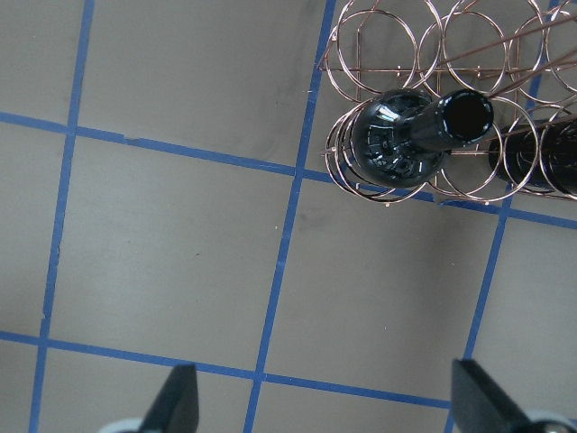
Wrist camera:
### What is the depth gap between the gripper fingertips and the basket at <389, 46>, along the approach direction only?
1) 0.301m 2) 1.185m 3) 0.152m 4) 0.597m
1

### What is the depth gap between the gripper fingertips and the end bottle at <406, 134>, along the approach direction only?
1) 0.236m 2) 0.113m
2

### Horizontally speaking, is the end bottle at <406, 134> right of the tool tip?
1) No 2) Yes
2

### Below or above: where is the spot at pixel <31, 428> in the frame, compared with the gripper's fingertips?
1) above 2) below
2

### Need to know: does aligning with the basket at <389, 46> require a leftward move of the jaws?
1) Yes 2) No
2

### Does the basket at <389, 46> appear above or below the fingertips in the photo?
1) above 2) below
1

